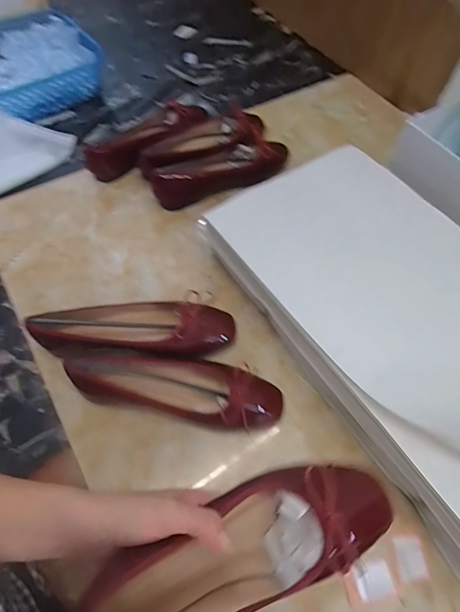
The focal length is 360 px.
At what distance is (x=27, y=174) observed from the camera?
0.640 meters

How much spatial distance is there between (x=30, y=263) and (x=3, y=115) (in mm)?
319

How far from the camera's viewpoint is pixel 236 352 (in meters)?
0.462

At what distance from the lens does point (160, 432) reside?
1.369 feet

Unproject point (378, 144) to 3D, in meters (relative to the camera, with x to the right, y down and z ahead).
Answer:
(0.275, -0.300, 0.658)

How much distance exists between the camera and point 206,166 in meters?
0.573

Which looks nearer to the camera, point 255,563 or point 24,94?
point 255,563

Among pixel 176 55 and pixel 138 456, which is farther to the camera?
pixel 176 55

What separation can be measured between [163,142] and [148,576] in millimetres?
555

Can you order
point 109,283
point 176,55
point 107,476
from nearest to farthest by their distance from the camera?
point 107,476 < point 109,283 < point 176,55

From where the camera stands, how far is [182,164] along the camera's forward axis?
557 mm

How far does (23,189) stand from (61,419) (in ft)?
1.338

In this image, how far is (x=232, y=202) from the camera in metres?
0.464

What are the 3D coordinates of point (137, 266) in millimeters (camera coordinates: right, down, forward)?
(-137, -59, 526)

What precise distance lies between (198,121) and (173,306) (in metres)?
0.353

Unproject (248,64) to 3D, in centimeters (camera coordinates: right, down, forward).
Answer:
(4.3, -56.1, 82.6)

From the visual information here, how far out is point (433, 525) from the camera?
356mm

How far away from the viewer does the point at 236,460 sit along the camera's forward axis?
1.310 feet

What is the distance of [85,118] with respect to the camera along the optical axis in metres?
0.746

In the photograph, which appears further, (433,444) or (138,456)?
(138,456)

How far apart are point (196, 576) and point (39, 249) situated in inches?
18.45

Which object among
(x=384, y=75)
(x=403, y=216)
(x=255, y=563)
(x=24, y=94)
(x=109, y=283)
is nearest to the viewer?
(x=255, y=563)

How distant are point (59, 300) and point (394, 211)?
466mm
